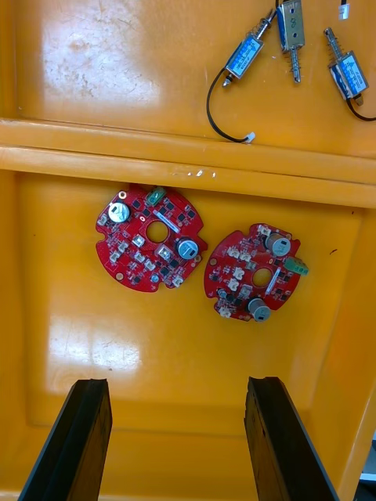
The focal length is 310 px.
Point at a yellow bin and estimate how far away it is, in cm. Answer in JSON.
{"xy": [78, 105], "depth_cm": 24.1}
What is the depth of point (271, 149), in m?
0.193
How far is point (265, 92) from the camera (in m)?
0.241
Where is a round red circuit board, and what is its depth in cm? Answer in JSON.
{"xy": [127, 251], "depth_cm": 26.0}
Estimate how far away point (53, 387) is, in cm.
31.4
